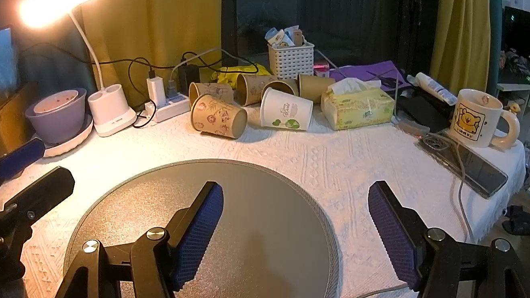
Depth reading at the white basket at <289, 62>?
Options: 45.1 in | 22.8 in | 89.5 in | 177.5 in
22.8 in
how wide would u say the white cup at <282, 109> is
Options: 1.4 in | 2.4 in
2.4 in
The white cup at <282, 109>: how long?
Options: 1.6 in | 3.4 in
3.4 in
